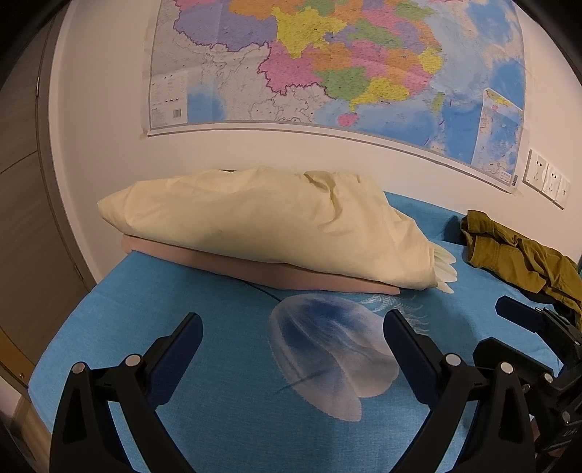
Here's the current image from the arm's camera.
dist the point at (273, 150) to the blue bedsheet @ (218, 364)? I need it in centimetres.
39.5
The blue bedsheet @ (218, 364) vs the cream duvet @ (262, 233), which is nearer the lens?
blue bedsheet
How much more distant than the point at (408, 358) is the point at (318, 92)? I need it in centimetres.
24.8
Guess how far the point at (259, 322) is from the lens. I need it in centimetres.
21.6
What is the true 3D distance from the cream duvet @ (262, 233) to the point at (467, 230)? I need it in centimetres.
39.2
